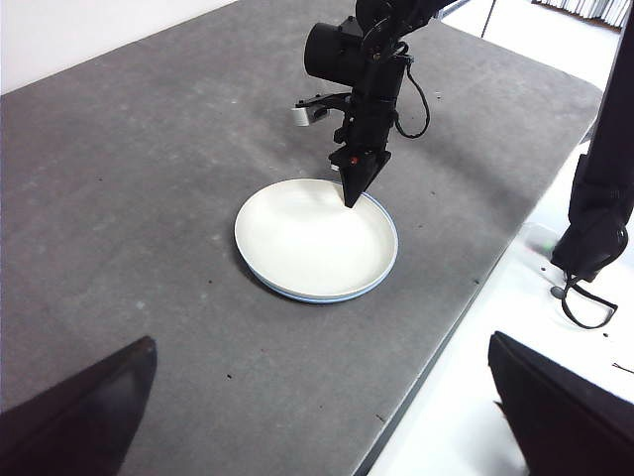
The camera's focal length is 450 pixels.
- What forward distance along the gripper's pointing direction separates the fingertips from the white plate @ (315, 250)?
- 0.425 m
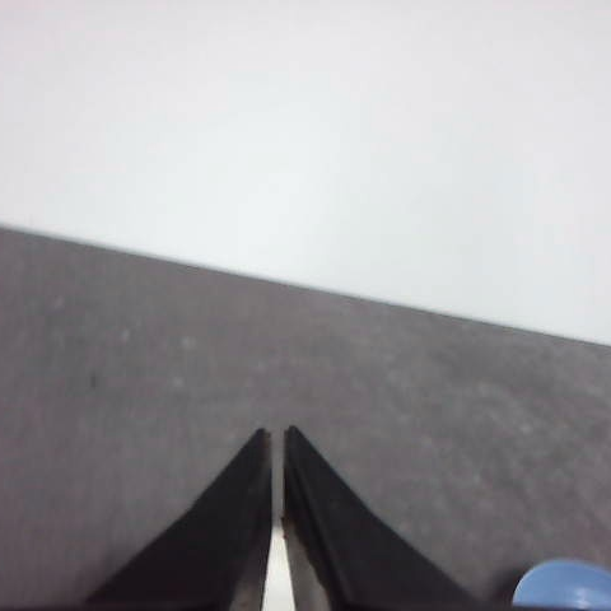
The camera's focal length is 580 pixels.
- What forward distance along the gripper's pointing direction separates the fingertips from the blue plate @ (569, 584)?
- 0.247 m
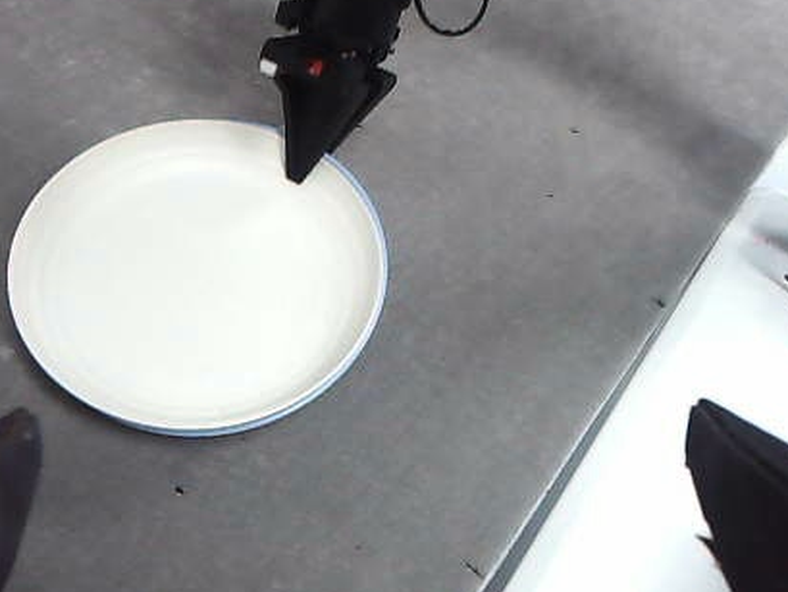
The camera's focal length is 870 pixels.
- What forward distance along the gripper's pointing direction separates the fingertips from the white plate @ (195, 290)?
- 0.386 m
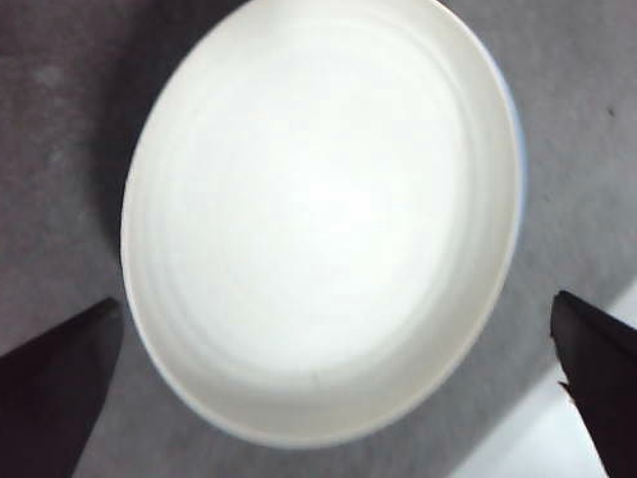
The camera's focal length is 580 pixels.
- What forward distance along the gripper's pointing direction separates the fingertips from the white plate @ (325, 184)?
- 0.147 m
